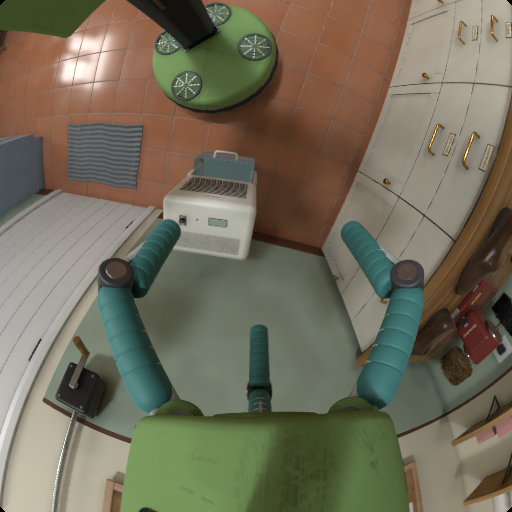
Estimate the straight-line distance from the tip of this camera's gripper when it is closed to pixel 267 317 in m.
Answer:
0.712

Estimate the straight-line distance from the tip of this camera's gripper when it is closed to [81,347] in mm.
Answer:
510

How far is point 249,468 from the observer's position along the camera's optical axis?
0.073ft

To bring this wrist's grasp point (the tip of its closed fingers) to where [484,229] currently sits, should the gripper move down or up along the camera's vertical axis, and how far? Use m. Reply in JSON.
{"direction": "up", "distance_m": 0.076}

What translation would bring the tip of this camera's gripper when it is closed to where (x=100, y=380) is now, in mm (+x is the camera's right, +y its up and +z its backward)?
(-393, -304, -250)

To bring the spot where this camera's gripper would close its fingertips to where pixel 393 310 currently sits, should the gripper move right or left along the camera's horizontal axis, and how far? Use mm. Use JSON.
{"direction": "right", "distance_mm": 43}

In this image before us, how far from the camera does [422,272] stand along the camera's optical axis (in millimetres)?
61

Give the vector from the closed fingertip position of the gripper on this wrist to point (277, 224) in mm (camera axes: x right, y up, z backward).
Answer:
(129, 202, -1180)

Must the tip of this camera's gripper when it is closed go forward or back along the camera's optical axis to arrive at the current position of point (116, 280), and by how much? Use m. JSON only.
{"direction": "back", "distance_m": 0.067}

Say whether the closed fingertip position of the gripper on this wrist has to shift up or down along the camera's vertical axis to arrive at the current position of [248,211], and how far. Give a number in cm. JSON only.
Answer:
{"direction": "up", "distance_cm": 15.0}

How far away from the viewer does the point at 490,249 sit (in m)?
0.314

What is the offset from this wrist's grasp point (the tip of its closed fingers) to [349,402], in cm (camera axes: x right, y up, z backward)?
(2.3, -3.1, 8.4)

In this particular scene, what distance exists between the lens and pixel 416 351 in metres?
0.521

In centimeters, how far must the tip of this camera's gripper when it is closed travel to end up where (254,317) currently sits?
69.3

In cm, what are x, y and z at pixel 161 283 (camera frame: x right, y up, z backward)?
(-37.0, -10.8, -78.6)

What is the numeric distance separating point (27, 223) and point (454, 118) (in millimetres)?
2033

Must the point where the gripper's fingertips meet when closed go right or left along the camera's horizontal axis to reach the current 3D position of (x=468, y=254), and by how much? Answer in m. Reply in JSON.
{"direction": "right", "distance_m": 0.549}

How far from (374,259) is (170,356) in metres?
0.646

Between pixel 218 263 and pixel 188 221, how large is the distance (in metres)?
0.332

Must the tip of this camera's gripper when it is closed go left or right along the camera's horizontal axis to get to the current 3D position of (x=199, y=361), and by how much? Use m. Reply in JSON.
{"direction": "left", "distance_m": 0.173}
